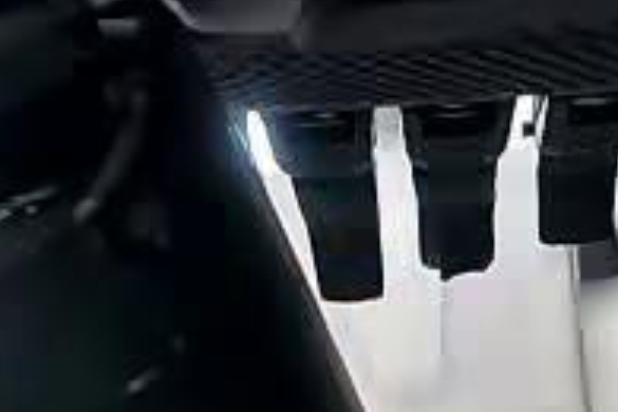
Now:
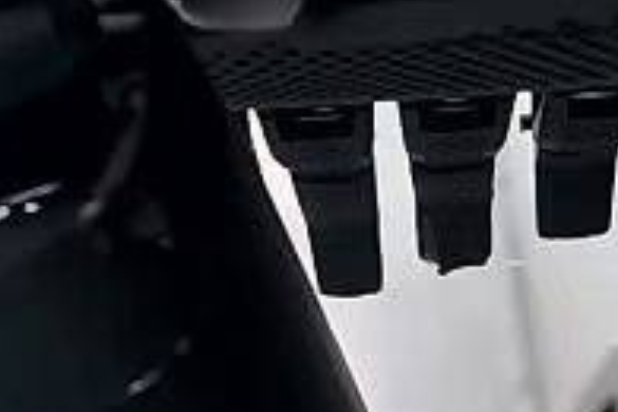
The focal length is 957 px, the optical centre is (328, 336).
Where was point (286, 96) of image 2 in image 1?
on the gripper
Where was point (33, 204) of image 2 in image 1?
on the gripper
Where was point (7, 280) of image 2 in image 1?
on the gripper
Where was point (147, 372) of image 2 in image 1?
on the gripper
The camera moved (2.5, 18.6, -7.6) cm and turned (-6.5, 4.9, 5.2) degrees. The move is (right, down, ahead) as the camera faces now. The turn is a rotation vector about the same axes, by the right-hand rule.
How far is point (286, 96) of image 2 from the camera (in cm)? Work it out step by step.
In image 1: it moves with the camera, so can't triangulate
Depth by eye ≈ 8.0 cm
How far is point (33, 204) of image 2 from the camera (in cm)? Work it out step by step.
In image 1: it moves with the camera, so can't triangulate
Depth by eye ≈ 5.9 cm
